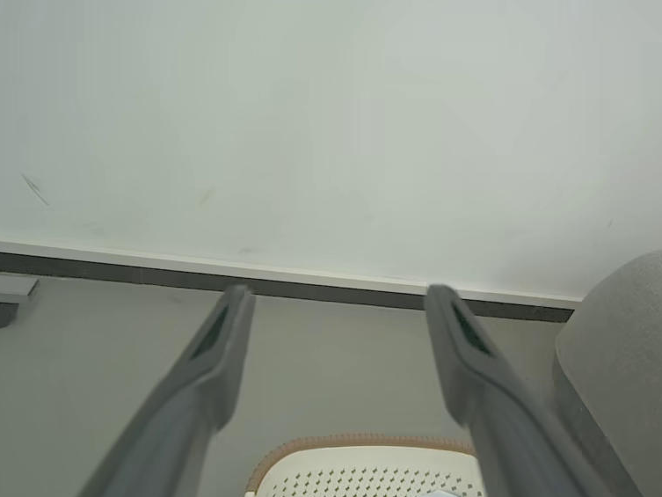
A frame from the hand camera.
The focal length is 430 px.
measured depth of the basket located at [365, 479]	48 cm
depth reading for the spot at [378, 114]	67 cm
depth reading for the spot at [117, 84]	61 cm
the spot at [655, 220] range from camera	83 cm
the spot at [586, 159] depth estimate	75 cm
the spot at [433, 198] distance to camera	76 cm
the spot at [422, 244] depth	81 cm
